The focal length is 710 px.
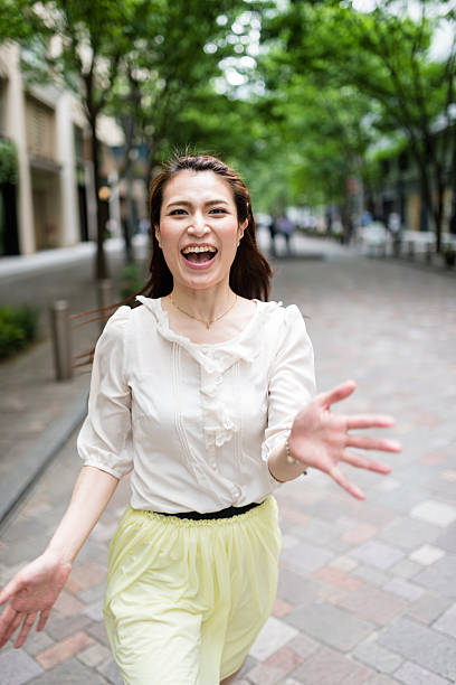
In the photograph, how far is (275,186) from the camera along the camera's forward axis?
7450cm

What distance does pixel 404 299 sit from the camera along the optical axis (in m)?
15.1

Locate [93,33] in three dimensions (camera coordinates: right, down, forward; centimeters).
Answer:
(-223, -512, 1173)

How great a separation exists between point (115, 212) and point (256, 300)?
5116 cm

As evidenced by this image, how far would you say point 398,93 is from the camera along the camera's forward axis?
21422 mm

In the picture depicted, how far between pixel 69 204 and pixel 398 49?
21916 mm

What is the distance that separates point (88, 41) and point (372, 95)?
1196cm

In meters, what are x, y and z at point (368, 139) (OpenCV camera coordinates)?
(6.77, -9.79, 34.16)

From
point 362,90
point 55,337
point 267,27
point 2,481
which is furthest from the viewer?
point 362,90

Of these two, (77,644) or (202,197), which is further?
(77,644)

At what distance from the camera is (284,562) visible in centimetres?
395

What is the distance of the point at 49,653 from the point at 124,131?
20285mm

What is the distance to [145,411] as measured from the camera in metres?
1.99

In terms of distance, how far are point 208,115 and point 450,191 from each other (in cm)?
2152

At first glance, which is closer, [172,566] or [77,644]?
[172,566]

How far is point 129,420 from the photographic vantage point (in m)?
2.09

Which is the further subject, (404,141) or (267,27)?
(404,141)

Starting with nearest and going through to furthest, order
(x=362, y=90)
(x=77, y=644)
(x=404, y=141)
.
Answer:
(x=77, y=644) → (x=362, y=90) → (x=404, y=141)

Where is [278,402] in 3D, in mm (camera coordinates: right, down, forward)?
(139, 164, 1937)

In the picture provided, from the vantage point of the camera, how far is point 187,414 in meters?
1.96

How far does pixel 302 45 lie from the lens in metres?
16.6

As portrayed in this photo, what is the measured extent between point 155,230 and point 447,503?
3305 mm

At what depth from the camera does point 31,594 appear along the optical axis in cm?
176
